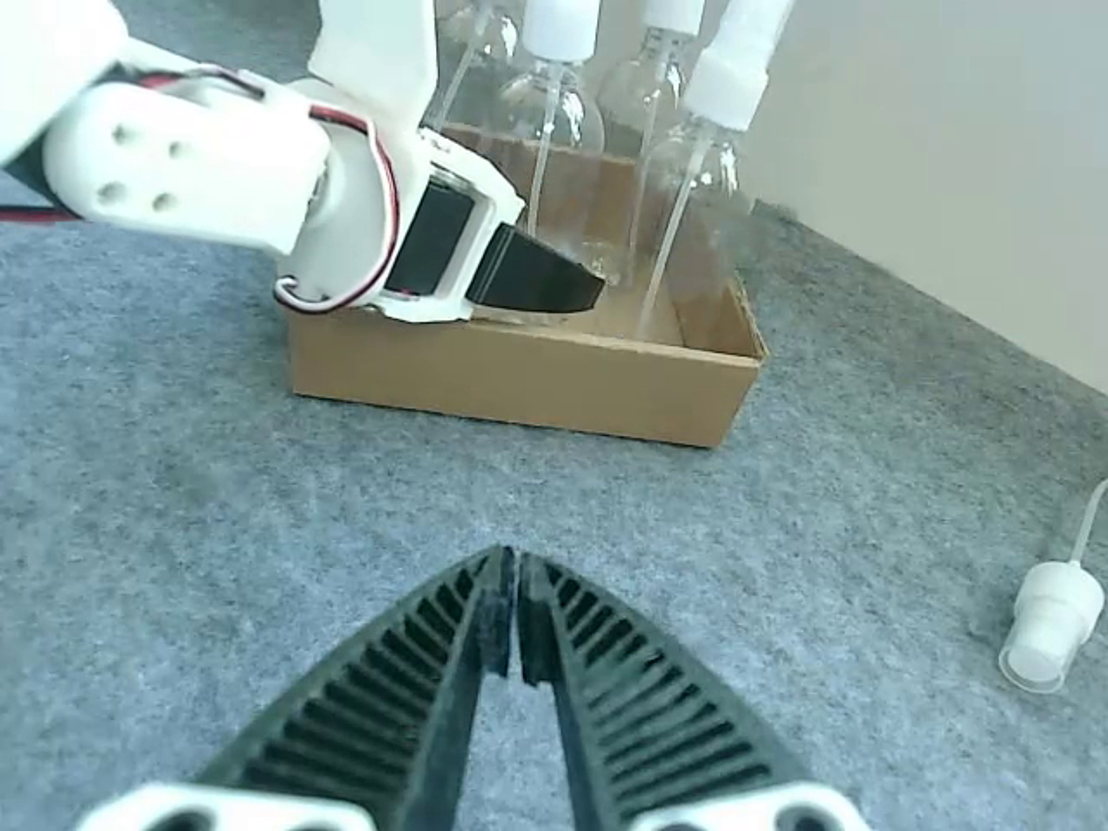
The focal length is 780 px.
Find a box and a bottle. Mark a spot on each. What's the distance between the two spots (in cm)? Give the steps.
Box: at (676, 388), depth: about 26.1 cm
Bottle: at (695, 208), depth: about 25.2 cm
Offset across the image: about 5.8 cm
Depth offset = 26.1 - 25.2 = 0.9 cm
Distance = sqrt(offset across the image^2 + depth offset^2) = sqrt(5.8^2 + 0.9^2) = 5.9 cm
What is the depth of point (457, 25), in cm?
29.3
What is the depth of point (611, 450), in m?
0.274
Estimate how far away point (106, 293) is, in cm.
27.3
